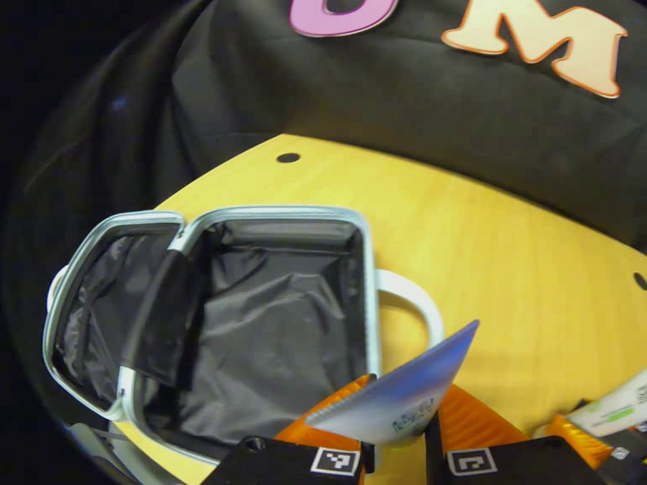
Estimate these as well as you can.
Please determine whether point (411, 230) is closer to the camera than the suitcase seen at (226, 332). No.
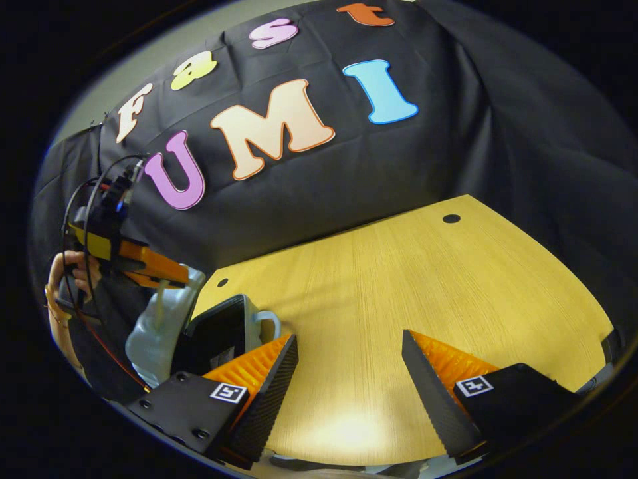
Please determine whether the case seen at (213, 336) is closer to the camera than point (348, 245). Yes.
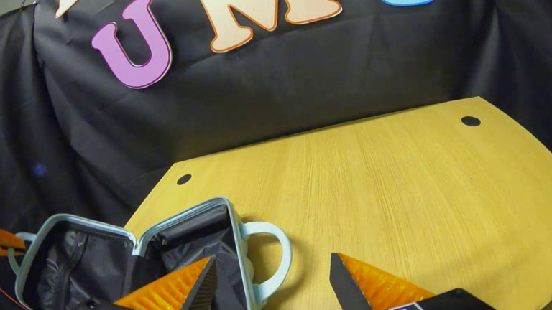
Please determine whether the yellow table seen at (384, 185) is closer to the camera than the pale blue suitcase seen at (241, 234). No.
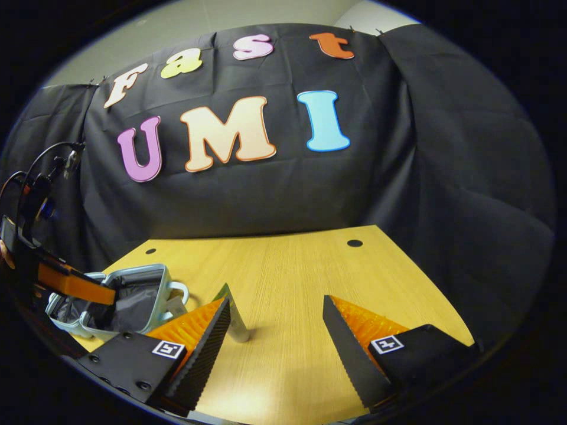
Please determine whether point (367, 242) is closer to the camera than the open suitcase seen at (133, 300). No.
